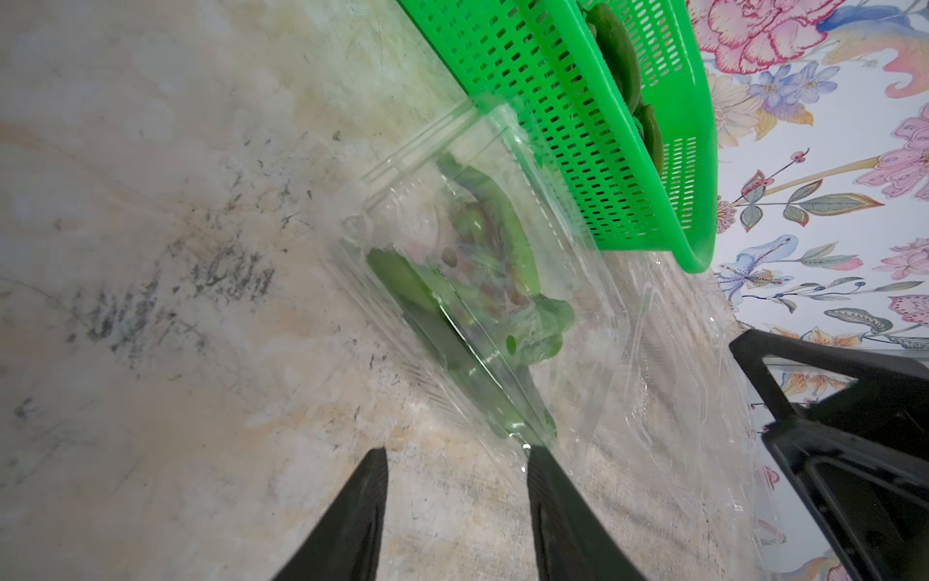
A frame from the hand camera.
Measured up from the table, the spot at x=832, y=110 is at 18.4 cm.
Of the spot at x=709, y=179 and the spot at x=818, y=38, the spot at x=709, y=179 is lower.
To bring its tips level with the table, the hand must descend 8.6 cm.
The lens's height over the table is 16.4 cm.
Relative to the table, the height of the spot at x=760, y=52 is 13.7 cm.
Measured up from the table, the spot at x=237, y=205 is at 0.0 cm.
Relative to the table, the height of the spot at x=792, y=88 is 15.6 cm.
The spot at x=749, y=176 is 9.4 cm above the table.
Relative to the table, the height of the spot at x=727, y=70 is 10.5 cm.
